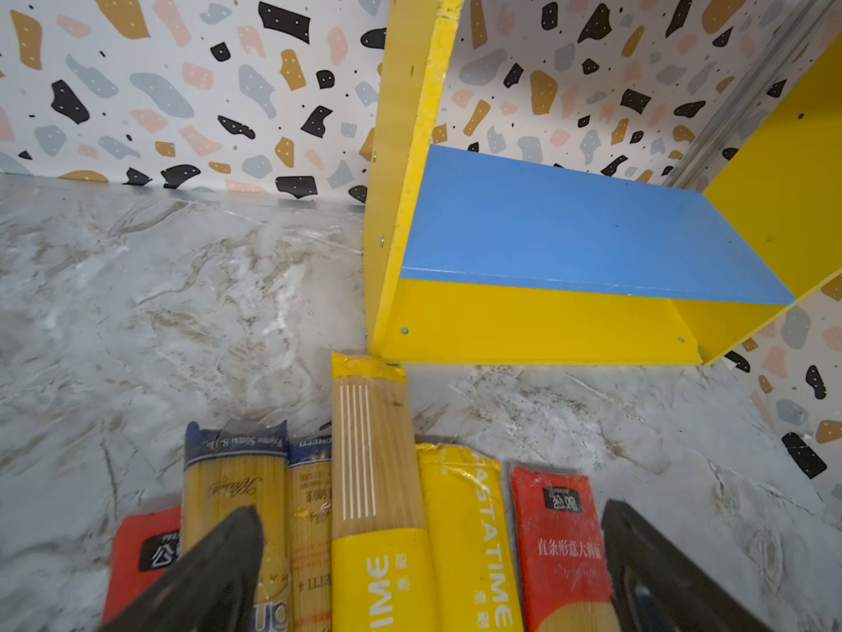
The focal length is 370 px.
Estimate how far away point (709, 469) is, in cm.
45.1
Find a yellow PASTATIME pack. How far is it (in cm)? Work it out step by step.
Position in the image: (381, 564)
Edges: (332, 580), (434, 580)
Apparent size = 434 − 332 = 102 px
Physical size ≈ 7.4 cm
Distance from the camera = focal length × physical size ÷ apparent size = 370 × 7.4 ÷ 102 = 26.8 cm
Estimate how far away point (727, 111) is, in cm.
60.7
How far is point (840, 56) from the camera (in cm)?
41.5
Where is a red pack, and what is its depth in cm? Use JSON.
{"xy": [561, 543], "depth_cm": 32.8}
